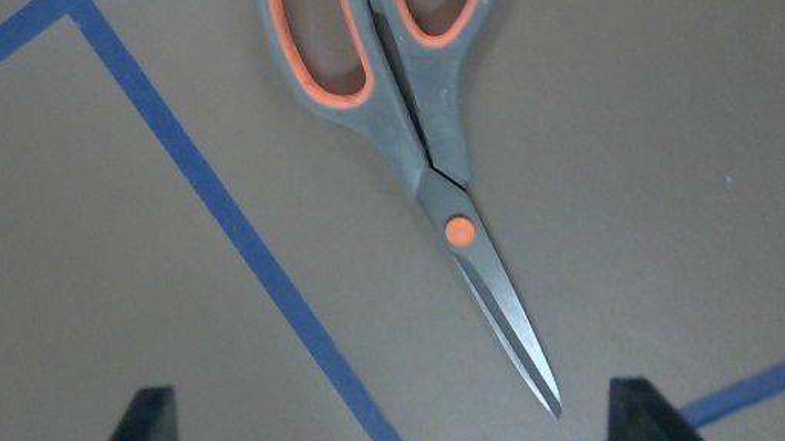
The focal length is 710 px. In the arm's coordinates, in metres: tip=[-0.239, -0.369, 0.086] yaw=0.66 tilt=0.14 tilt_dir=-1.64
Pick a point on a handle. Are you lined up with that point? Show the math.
Handle: pixel (374, 111)
Going straight down, the gripper lands at: (395, 255)
Gap right in the picture ≈ -0.005 m
Gap up in the picture ≈ 0.053 m
Picture right, in the arm's axes = (cos(yaw), sin(yaw)) = (cos(0.66), sin(0.66)) = (0.790, 0.613)
Picture up, in the arm's axes = (-sin(yaw), cos(yaw)) = (-0.613, 0.790)
Move = gap right · picture right + gap up · picture up = -0.005 · (0.790, 0.613) + 0.053 · (-0.613, 0.790) = (-0.036, 0.039) m
Target = tip + move = (-0.239, -0.369) + (-0.036, 0.039) = (-0.275, -0.330) m
Distance to move = √((-0.036)² + 0.039²) = 0.053 m
Lined up (within 0.02 m)? 0.053 ≥ 0.02, so no
